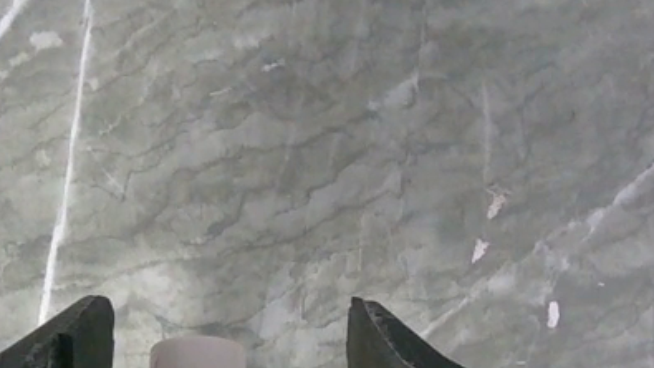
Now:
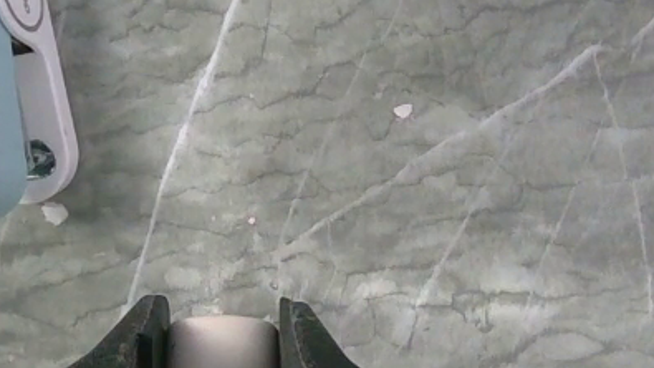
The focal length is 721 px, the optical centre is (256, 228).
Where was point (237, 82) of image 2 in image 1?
out of view
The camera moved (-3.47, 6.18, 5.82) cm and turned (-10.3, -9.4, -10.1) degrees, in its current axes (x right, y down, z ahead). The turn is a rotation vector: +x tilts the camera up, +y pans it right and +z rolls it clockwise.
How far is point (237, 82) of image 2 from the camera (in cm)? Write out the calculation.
Same point in image 1: out of view, so can't triangulate
Depth: about 18.3 cm
